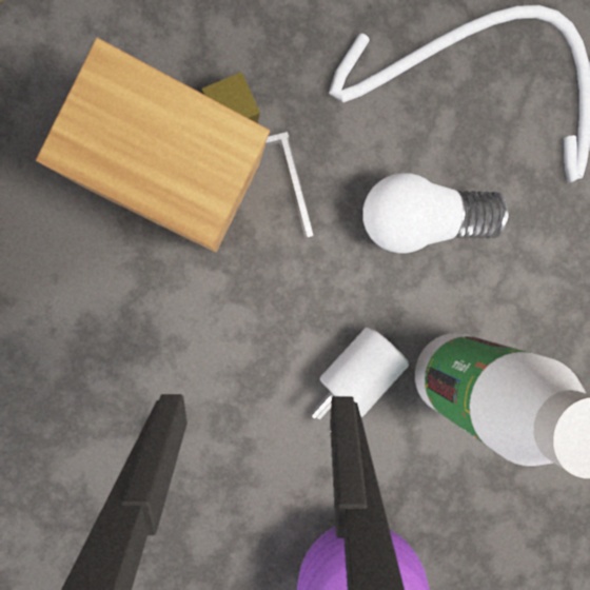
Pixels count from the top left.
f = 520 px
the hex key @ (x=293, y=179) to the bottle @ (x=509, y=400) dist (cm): 15.7
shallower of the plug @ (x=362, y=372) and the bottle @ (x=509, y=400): bottle
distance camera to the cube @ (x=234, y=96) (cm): 26.3
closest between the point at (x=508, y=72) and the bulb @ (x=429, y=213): bulb @ (x=429, y=213)
